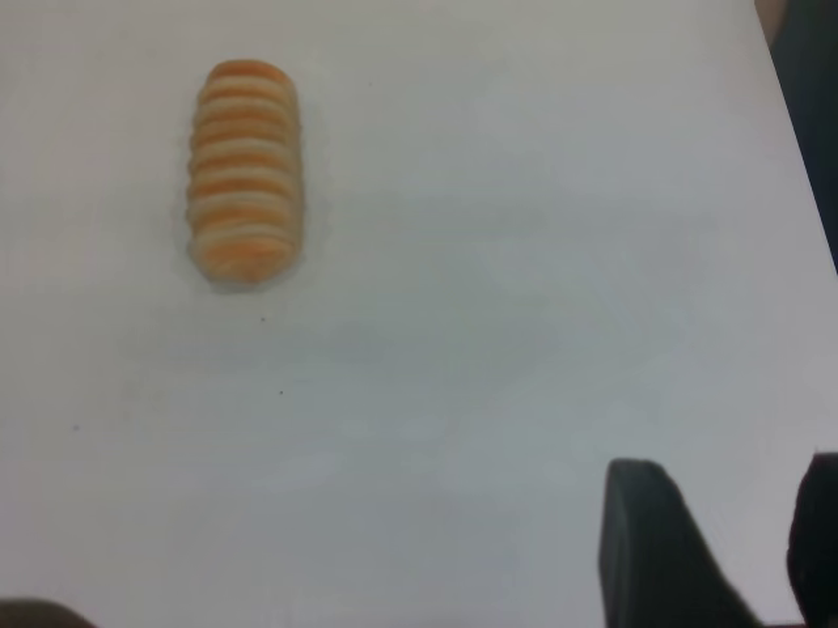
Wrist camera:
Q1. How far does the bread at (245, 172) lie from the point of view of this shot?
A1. 443 mm

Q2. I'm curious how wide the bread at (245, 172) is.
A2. 64 mm

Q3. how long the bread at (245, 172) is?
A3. 141 mm

